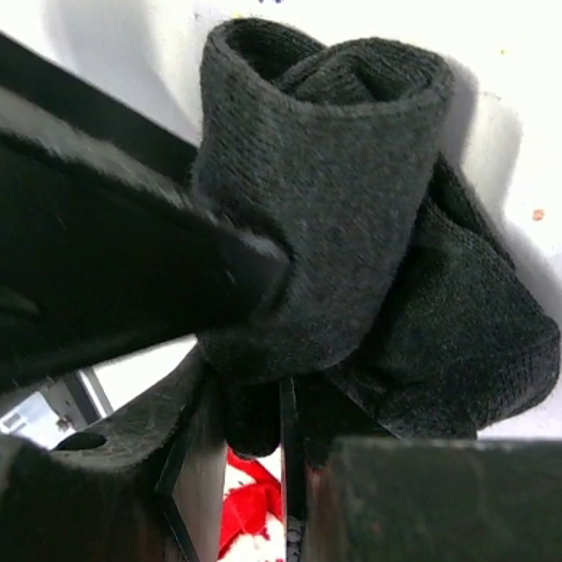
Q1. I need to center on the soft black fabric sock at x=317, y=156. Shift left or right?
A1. right

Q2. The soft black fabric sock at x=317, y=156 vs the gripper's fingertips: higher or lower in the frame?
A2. higher

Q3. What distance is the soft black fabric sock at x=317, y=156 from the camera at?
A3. ~0.09 meters

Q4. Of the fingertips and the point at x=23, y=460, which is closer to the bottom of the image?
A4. the point at x=23, y=460

